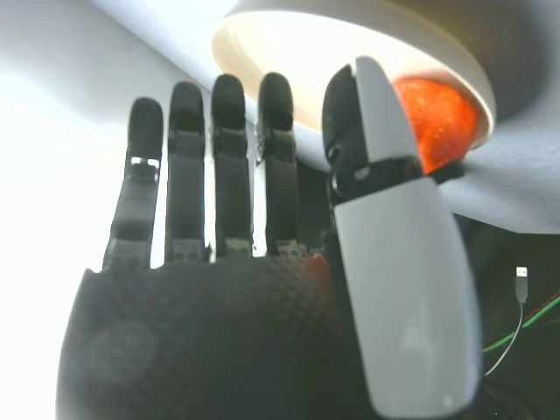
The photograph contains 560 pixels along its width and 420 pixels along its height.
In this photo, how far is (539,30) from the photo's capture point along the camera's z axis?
93mm

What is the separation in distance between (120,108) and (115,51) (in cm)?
4.9

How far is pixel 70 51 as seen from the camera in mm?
217

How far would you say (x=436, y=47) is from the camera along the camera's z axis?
0.307 ft

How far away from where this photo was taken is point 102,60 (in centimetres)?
23.7

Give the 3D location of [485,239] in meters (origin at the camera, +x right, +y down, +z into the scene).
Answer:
(0.596, 0.040, 0.795)

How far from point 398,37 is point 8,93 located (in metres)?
0.27

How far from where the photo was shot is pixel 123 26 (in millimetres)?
231

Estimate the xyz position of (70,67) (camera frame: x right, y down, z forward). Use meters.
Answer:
(-0.178, -0.133, 0.222)

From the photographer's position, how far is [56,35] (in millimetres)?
206

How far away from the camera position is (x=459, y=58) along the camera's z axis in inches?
3.84

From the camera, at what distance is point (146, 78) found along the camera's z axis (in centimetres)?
26.9

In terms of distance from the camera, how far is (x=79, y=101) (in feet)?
0.78

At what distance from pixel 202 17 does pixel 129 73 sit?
4.89 inches

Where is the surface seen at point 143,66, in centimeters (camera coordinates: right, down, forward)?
(-13.3, -15.5, 26.2)
